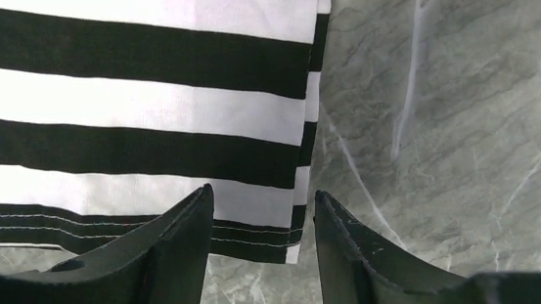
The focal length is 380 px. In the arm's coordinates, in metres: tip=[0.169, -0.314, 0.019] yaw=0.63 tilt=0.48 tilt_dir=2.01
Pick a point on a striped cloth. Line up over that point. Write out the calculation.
Striped cloth: pixel (146, 47)
Going straight down, the gripper lands at: (262, 187)
Gap right in the picture ≈ -0.040 m
Gap up in the picture ≈ 0.056 m
Picture right, in the arm's axes = (cos(yaw), sin(yaw)) = (cos(0.63), sin(0.63)) = (0.808, 0.589)
Picture up, in the arm's axes = (-sin(yaw), cos(yaw)) = (-0.589, 0.808)
Move = gap right · picture right + gap up · picture up = -0.040 · (0.808, 0.589) + 0.056 · (-0.589, 0.808) = (-0.065, 0.022) m
Target = tip + move = (0.169, -0.314) + (-0.065, 0.022) = (0.104, -0.292) m
Length of the move = √((-0.065)² + 0.022²) = 0.069 m
Lined up before moving (within 0.02 m)? 0.069 ≥ 0.02, so no
